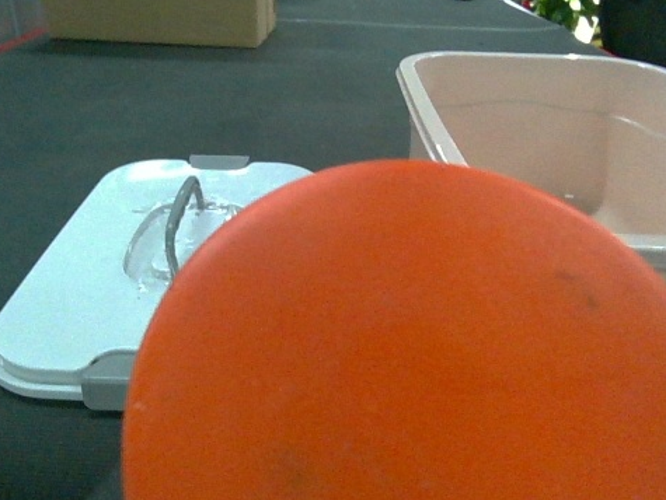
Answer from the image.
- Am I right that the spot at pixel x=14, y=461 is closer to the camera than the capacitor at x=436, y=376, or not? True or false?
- False.
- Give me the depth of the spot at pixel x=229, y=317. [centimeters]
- ~7.1 centimeters.
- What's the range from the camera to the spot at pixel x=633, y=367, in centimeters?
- ~6.8 centimeters.
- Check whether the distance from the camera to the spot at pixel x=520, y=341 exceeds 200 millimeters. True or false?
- False.
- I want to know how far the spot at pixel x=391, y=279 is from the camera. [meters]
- ~0.072 meters.
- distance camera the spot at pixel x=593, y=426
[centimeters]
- ~6.5 centimeters.
